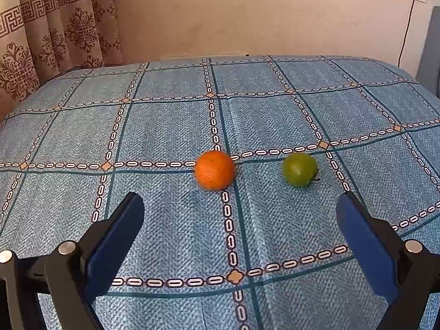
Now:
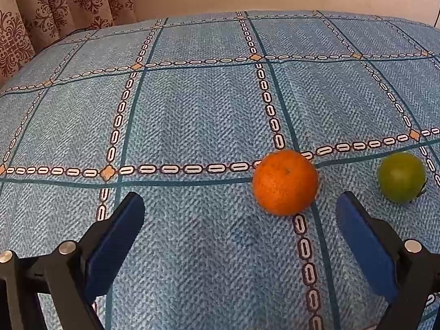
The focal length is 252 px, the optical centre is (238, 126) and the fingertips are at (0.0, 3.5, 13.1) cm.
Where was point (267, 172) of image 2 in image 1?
[201, 163]
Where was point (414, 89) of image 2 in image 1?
[333, 112]
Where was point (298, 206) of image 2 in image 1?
[221, 182]
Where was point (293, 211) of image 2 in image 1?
[219, 187]
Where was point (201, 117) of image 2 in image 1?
[168, 134]
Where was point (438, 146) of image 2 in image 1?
[345, 152]
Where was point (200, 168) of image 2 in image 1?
[165, 164]
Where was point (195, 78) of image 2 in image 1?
[166, 109]
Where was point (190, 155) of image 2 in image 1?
[159, 156]
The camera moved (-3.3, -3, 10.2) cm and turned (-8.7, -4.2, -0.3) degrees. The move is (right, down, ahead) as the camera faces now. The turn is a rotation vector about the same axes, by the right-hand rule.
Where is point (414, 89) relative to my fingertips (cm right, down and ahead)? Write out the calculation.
Match in image 1: (333, 112)
Lens distortion: too large to triangulate
Estimated depth ≈ 23.1 cm
Right of the camera ≈ 20.0 cm
Down from the camera ≈ -4.2 cm
From the fingertips = (right, down, depth) - fingertips = (20.0, -4.2, 23.1) - (0.0, 3.5, 13.1) = (20.0, -7.7, 10.0) cm
Would the fingertips close on that exact spot? no
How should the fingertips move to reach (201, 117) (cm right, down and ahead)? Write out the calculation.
Match in image 1: (168, 134)
Lens distortion: small
Without the rotation = (168, 134) rotated by (8.7, 4.2, 0.3) degrees = (187, 95)
Shift in y = 95 - 117 = -22 px
Pixels from centre = 95 - 126 = -31 px
Depth = (focal length * move down - pixels from centre * move ahead) / shift = (252 * (-3) - (-31) * 10.2) / (-22) = (-756 - (-316.2)) / (-22) = -439.8 / (-22) = 20.0 cm
Right of the camera = (x - centre x) * depth / focal length = (201 - 238) * 20.0 / 252 = -2.9 cm
Down from the camera = (y - centre y) * depth / focal length = (117 - 126) * 20.0 / 252 = -0.7 cm
From the fingertips = (right, down, depth) - fingertips = (-2.9, -0.7, 20.0) - (0.0, 3.5, 13.1) = (-2.9, -4.2, 6.9) cm
Would the fingertips close on that exact spot? no
